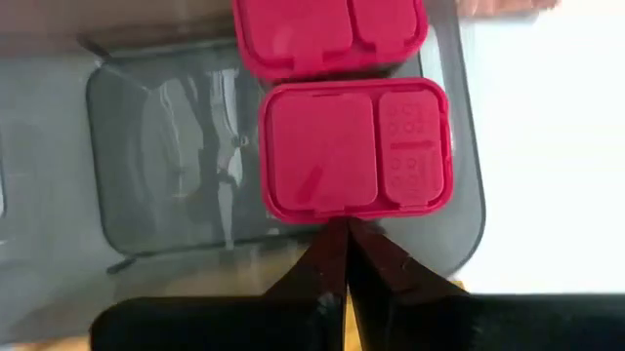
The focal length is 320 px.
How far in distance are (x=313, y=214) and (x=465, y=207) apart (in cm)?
12.8

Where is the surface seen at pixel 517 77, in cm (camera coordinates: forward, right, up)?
(19.7, 12.5, 6.2)

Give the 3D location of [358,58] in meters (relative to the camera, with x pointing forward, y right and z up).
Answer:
(0.108, 0.014, 0.041)

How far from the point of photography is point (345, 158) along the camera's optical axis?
4.12 inches

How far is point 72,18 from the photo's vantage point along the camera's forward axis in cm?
17.2

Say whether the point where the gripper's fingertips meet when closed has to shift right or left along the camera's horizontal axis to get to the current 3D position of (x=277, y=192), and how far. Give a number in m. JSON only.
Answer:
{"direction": "left", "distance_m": 0.023}

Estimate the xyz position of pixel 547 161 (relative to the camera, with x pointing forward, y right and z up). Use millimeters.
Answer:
(196, 144, 10)

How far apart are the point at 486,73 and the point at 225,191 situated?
0.579 feet

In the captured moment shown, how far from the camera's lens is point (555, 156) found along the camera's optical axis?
197 mm

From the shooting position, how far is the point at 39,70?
186 millimetres

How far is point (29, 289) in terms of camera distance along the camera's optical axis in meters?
0.185

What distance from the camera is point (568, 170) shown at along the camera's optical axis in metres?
0.197

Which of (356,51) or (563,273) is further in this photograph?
(563,273)

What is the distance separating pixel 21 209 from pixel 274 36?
190 millimetres

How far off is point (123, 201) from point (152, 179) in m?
0.021

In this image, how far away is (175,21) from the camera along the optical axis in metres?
0.178

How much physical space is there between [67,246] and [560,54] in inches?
12.72

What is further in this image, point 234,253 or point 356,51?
point 234,253

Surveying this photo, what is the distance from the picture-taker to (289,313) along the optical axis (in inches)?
1.39

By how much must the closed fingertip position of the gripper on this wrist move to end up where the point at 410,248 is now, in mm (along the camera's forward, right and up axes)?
(83, 46, -25)

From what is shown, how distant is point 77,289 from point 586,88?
0.334 m

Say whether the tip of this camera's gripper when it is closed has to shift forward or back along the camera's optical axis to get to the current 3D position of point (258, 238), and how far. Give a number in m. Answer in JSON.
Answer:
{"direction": "forward", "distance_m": 0.079}

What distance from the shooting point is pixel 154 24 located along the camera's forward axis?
0.581ft

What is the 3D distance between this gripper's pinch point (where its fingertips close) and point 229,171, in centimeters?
10.4
